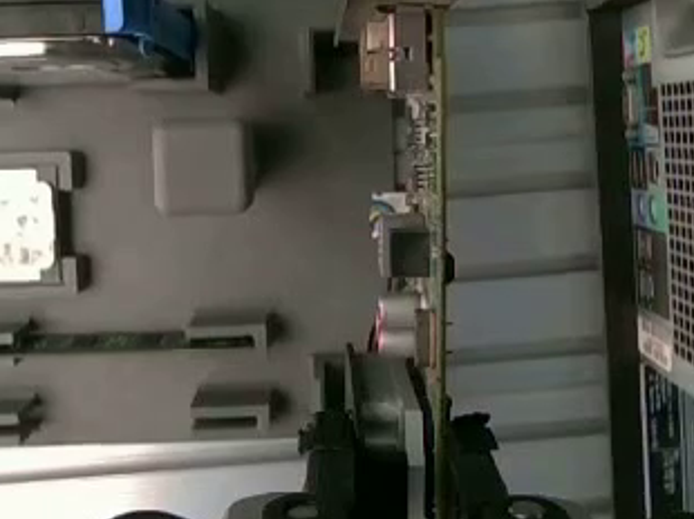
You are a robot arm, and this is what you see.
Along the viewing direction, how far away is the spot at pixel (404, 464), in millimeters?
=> The camera is 142 mm from the spot at pixel (404, 464).
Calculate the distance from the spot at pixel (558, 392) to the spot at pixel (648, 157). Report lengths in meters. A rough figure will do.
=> About 0.12 m, straight-line.
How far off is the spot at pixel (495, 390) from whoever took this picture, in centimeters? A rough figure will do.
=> Roughly 43 cm from the viewpoint.
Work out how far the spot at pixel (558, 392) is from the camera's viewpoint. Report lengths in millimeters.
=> The spot at pixel (558, 392) sits about 425 mm away.
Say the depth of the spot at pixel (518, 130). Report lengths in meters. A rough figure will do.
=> That's 0.41 m.
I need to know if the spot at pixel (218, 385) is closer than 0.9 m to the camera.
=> yes
